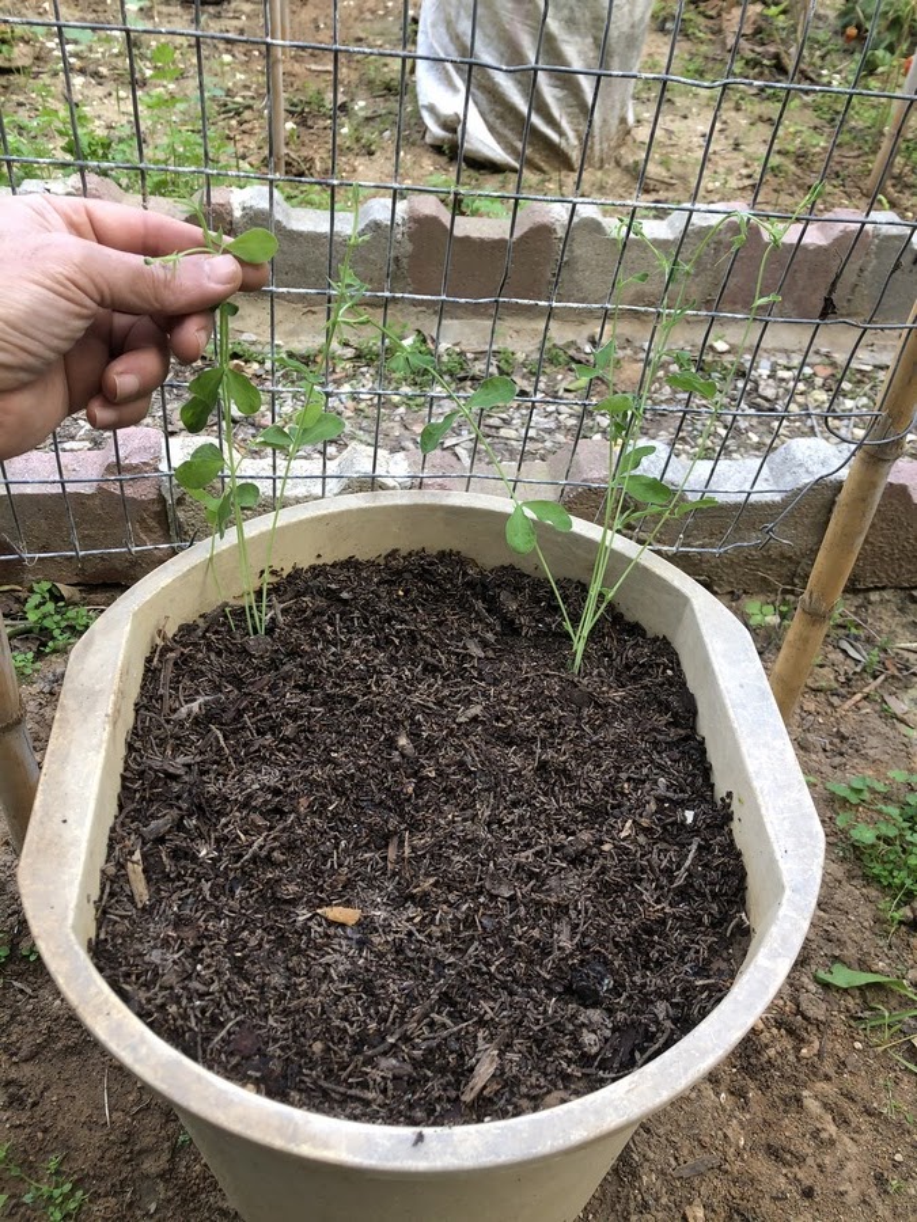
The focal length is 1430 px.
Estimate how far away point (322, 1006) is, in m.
0.79
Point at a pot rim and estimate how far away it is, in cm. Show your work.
Position in the image: (459, 1138)
Endpoints: (46, 964), (807, 921)
Apparent size = sqrt((807 - 46)**2 + (964 - 921)**2) = 762 px
Real size ~ 38.0 cm
Depth = focal length * real size / apparent size = 1430 * 38.0 / 762 = 71.3 cm
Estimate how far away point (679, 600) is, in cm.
96.9
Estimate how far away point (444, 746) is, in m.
0.93
